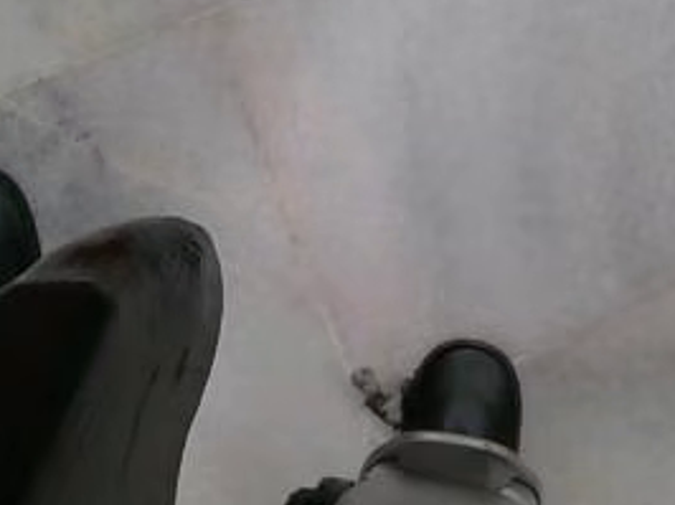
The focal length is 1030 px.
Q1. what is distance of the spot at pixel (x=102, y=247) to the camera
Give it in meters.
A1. 0.090m

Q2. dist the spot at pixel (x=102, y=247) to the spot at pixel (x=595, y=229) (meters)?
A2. 0.552m

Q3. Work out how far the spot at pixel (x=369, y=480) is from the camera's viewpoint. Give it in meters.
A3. 0.288m

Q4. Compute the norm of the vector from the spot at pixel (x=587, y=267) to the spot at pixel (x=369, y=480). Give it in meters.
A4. 0.361m

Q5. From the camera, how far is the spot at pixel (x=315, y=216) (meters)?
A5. 0.642m

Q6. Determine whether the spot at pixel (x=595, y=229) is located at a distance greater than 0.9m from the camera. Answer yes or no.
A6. no

